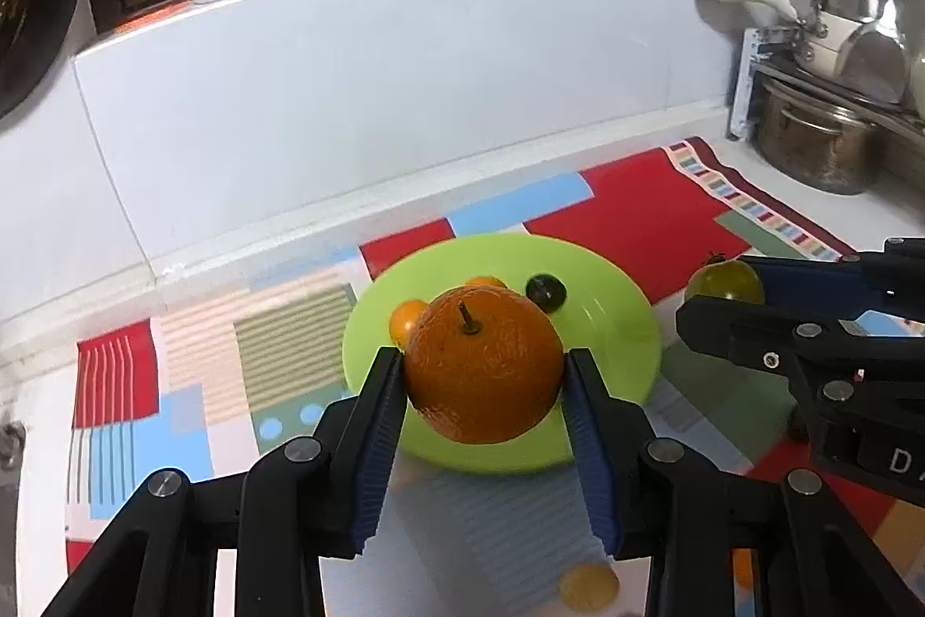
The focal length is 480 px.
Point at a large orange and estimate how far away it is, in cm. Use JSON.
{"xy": [481, 334], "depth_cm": 10.7}
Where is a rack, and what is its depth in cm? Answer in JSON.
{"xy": [745, 86], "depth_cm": 54.5}
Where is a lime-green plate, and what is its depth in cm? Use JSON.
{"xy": [605, 334], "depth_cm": 32.4}
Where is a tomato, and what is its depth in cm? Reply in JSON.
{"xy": [721, 281], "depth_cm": 14.1}
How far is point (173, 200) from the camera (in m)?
0.328
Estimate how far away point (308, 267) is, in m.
0.393
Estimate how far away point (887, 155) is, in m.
0.525
